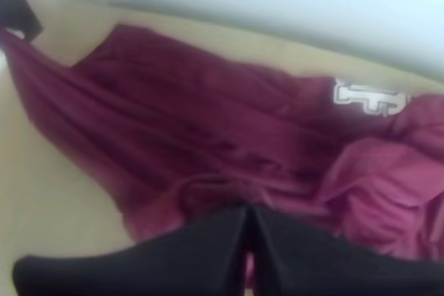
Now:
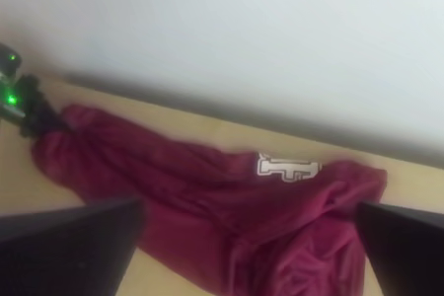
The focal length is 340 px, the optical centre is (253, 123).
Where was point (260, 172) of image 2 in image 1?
[338, 99]
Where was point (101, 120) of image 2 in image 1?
[145, 41]
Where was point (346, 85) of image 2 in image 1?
[433, 10]
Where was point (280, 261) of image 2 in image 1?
[365, 213]
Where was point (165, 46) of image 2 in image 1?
out of view
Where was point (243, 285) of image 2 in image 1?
hidden
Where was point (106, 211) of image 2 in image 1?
on the gripper
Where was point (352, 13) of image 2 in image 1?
out of view
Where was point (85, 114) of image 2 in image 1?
[127, 35]
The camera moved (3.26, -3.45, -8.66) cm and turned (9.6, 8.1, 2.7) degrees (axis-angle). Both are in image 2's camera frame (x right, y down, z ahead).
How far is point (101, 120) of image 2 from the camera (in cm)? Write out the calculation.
In image 1: (145, 41)
Lens distortion: too large to triangulate
Depth by eye ≈ 61.7 cm
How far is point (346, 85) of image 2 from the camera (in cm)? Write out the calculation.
In image 1: (433, 10)
Lens distortion: too large to triangulate
Depth by eye ≈ 57.7 cm
